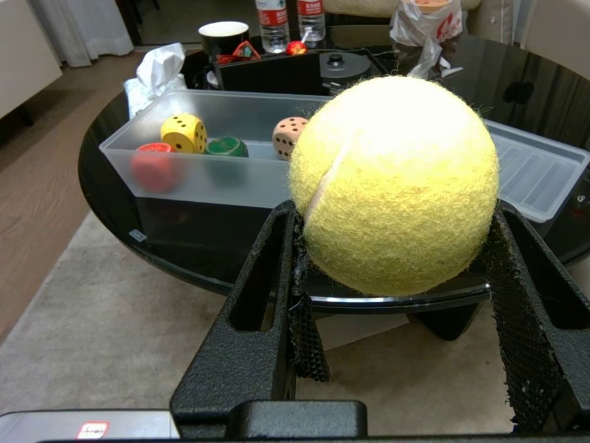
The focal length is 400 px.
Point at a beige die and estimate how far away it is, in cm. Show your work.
Position in the image: (289, 128)
Endpoints: (278, 152), (294, 117)
Size in the image = √((294 − 278)² + (152 − 117)²) = 38 px
Actual size ≈ 5.4 cm
Depth = focal length × actual size / size in the image = 400 × 5.4 / 38 = 56.8 cm
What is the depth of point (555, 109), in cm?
71.7
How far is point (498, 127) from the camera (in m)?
0.62
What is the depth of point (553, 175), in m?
0.54
